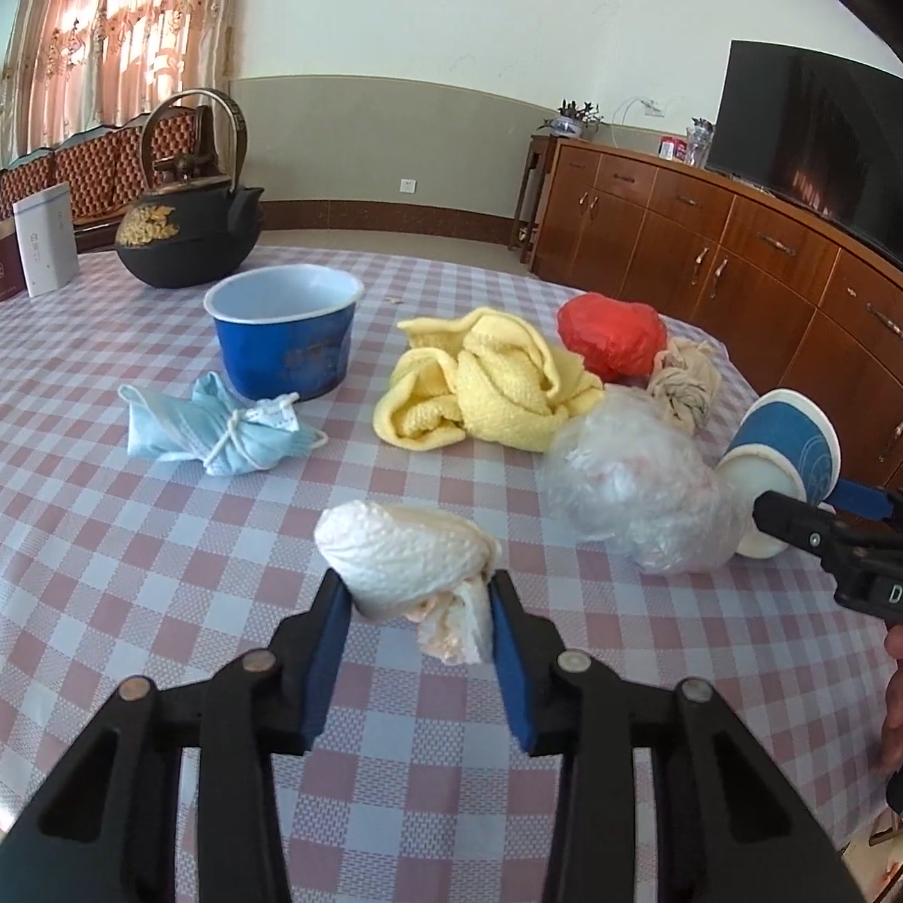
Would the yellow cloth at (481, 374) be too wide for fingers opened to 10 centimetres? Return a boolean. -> False
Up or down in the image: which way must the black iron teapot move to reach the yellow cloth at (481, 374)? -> down
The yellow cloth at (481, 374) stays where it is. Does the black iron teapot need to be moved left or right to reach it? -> right
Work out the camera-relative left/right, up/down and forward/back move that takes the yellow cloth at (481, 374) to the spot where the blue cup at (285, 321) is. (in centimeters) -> left 8.6 / up 2.5 / back 0.2
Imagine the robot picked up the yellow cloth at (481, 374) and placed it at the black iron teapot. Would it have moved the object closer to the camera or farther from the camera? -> farther
